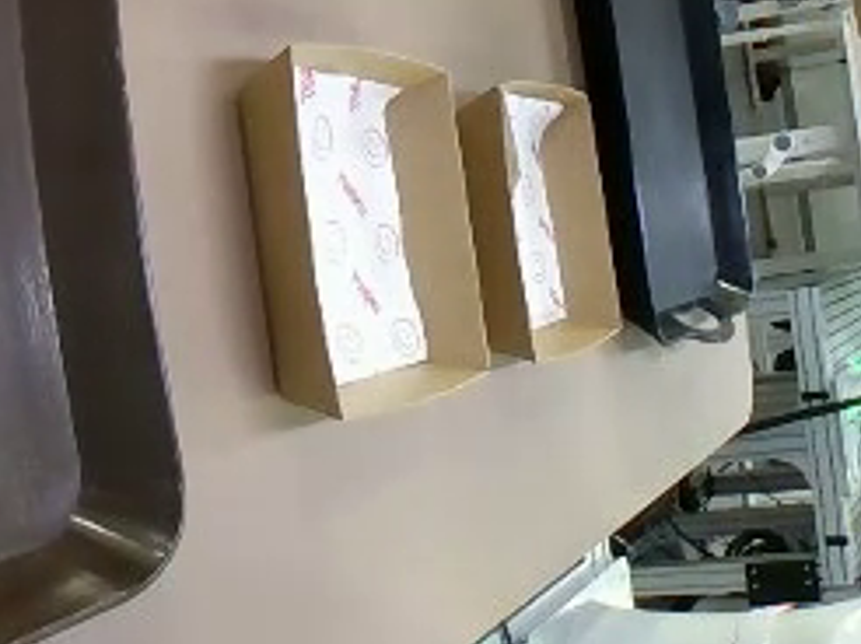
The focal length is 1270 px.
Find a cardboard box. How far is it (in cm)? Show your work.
Pixel: (568, 152)
Edge pixels: (518, 80), (558, 354)
Apparent span = sqrt((558 - 518)^2 + (354 - 80)^2) = 277 px
Real span: about 15.6 cm
Distance from the camera = focal length * real span / apparent span = 1270 * 15.6 / 277 = 71.5 cm
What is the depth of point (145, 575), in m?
0.36
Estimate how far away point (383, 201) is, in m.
0.57
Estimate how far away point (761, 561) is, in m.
2.62
